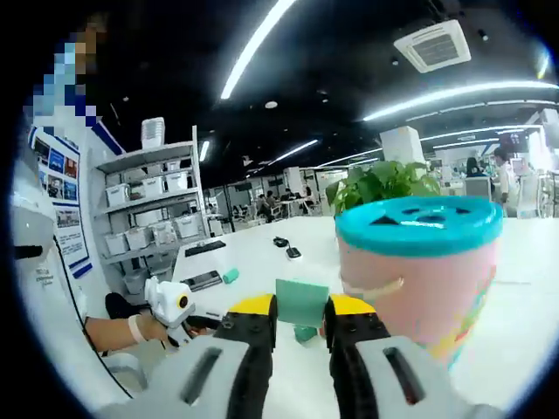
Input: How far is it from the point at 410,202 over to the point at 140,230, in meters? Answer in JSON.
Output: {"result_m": 2.42}
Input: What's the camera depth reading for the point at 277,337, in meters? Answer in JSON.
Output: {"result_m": 0.27}
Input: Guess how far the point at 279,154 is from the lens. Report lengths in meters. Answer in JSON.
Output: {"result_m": 5.57}
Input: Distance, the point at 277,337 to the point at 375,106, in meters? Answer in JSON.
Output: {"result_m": 4.36}
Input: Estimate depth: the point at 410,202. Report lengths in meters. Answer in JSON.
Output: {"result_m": 0.25}
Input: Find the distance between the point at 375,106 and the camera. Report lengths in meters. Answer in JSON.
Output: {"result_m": 3.28}
